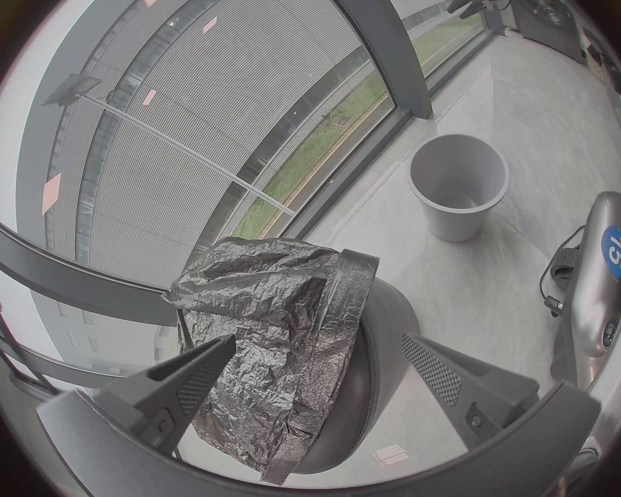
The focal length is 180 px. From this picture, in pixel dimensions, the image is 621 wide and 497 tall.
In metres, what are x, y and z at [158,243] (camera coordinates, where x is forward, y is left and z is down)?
(0.586, 0.621, -0.020)

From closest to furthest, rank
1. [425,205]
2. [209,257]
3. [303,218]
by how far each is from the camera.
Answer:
[209,257] < [425,205] < [303,218]

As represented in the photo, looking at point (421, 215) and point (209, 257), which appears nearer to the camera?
point (209, 257)

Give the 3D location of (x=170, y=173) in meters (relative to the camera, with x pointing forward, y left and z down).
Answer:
(0.472, 0.471, -0.252)

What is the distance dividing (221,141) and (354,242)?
59.4cm

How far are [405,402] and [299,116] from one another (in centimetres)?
100.4

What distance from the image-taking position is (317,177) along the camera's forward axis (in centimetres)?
76.2

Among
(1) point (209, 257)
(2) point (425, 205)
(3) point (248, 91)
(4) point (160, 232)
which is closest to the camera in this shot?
(1) point (209, 257)

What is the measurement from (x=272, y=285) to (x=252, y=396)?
0.108m

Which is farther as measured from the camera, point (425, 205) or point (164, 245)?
point (164, 245)

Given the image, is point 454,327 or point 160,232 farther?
point 160,232

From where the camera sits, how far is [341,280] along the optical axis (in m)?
0.109

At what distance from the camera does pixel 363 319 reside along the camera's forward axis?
13.6cm

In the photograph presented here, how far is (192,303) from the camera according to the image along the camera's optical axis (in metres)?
0.176

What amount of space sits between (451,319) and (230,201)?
840mm

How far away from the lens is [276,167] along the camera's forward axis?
2.123ft

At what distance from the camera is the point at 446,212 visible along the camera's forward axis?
11.08 inches

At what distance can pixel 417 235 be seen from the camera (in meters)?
0.522

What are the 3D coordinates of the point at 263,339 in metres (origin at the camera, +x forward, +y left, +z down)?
(0.140, 0.041, 0.079)

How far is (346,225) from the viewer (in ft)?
2.333

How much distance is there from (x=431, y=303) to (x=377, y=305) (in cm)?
39.6

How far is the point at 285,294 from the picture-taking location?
0.121m

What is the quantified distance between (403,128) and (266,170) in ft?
2.130
